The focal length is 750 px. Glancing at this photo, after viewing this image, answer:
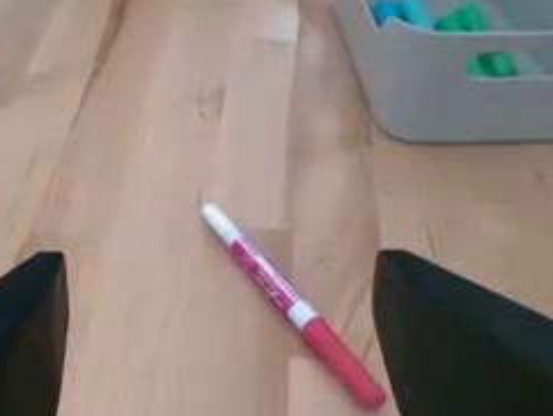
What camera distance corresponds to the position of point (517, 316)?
87 millimetres

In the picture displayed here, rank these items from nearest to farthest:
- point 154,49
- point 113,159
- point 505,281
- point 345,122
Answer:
point 505,281 → point 113,159 → point 345,122 → point 154,49

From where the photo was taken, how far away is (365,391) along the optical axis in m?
0.335

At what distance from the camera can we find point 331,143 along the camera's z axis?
0.464m

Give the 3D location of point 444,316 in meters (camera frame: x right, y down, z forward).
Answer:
(0.019, 0.012, 0.090)

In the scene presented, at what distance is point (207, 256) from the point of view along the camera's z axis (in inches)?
15.32

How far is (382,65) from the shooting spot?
0.438 meters

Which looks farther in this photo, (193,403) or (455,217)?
(455,217)

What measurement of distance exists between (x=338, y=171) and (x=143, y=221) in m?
0.121

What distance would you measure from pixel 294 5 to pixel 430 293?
1.703 ft

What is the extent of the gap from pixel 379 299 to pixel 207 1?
505 mm

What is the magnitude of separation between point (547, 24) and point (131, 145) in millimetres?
289

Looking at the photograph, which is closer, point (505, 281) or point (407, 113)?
point (505, 281)

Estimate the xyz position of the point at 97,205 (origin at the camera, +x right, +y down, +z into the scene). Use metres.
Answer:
(-0.101, -0.001, 0.407)

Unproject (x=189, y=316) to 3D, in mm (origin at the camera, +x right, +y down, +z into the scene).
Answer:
(-43, 52, 361)

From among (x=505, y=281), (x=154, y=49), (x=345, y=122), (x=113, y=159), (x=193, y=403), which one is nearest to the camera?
(x=193, y=403)

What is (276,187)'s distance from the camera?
1.417 feet

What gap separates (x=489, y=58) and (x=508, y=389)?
0.383m

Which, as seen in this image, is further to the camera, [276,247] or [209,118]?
[209,118]

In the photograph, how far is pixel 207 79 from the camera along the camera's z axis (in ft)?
1.647

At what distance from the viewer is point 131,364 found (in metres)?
0.337

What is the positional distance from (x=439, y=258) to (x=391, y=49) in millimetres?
118

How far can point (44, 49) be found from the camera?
0.513m
